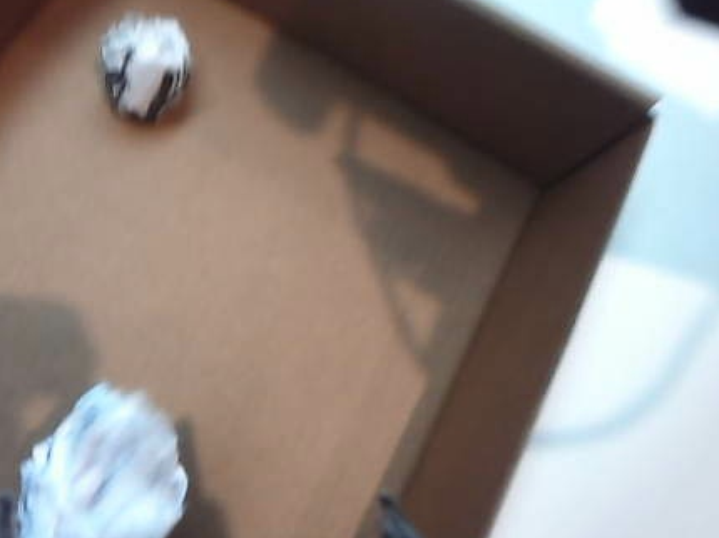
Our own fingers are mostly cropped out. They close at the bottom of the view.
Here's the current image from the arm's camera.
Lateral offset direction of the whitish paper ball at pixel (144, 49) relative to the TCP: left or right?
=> Left
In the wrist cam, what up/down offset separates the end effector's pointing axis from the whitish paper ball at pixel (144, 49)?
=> 1.2cm up
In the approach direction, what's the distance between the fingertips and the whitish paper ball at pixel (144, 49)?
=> Approx. 16.8cm
